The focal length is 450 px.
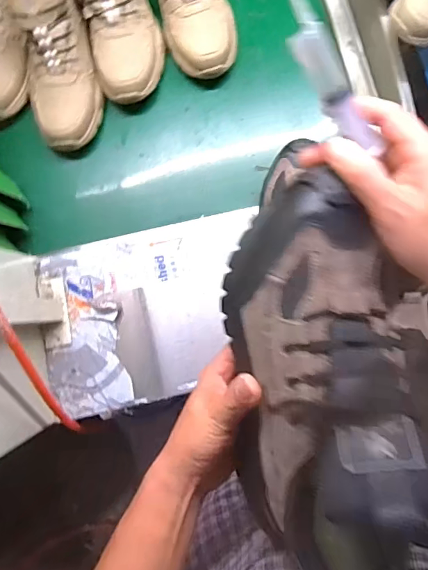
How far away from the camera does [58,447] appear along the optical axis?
4.091 ft

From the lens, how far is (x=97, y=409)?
0.668m

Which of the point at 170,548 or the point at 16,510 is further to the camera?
the point at 16,510

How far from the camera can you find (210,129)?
2.291 ft

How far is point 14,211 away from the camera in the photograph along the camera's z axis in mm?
646

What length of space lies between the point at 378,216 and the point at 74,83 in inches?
21.51

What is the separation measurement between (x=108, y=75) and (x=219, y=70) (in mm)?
172

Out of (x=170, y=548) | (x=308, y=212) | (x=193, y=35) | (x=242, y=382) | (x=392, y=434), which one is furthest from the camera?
(x=193, y=35)

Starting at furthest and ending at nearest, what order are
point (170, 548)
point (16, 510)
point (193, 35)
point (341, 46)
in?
point (16, 510) > point (341, 46) > point (193, 35) > point (170, 548)

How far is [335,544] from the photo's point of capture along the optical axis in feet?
1.008

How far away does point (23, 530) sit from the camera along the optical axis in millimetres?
1232

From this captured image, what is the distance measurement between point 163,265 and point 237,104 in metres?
0.283

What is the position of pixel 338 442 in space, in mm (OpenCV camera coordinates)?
(70, 86, 271)

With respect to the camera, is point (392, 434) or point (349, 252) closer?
point (392, 434)

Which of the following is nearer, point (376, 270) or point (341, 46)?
point (376, 270)

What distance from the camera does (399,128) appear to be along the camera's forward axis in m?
0.283

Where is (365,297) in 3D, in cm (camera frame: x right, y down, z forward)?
(10.1, 0.7, 30.6)

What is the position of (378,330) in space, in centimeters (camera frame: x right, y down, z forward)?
(10.9, 2.8, 30.6)

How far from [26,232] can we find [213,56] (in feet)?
1.276

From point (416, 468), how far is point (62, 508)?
4.023 ft

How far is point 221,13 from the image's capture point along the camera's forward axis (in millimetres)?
644

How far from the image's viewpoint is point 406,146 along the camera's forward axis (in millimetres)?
283

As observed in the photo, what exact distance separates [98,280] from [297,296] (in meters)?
0.432
